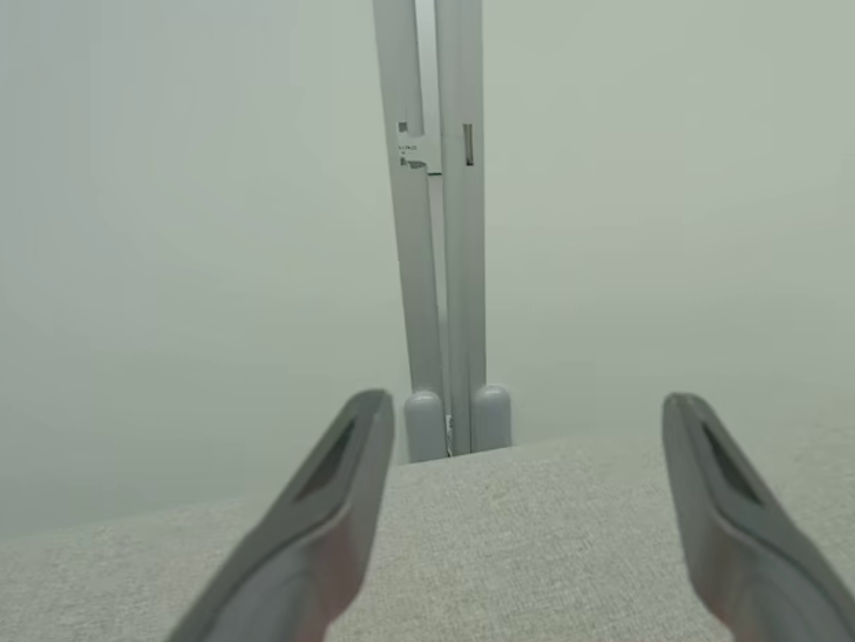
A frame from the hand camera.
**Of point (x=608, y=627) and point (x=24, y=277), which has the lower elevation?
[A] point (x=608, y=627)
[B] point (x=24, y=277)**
A

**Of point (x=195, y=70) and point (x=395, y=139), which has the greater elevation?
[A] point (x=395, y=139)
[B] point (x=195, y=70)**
B

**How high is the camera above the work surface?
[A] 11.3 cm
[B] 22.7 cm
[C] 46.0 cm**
B

